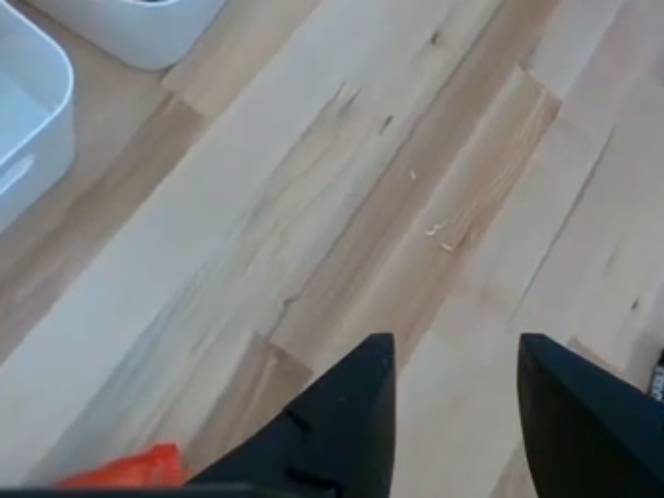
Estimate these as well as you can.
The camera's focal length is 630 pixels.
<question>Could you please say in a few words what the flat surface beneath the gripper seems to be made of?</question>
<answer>Light-coloured wood planks</answer>
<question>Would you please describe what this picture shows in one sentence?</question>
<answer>A dark two-fingered gripper is held over a light wooden surface with white bins at the top left, a bit of a red-orange item at the bottom left and a few tiny pale scraps near the middle.</answer>
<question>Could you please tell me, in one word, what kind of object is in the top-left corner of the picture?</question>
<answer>Bin</answer>
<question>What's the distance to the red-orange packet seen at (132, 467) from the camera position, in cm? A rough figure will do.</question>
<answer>About 29 centimeters.</answer>
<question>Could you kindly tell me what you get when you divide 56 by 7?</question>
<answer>Dividing 56 by 7 gives 8.</answer>
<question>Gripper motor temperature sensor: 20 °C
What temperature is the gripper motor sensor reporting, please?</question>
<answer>20 °C</answer>
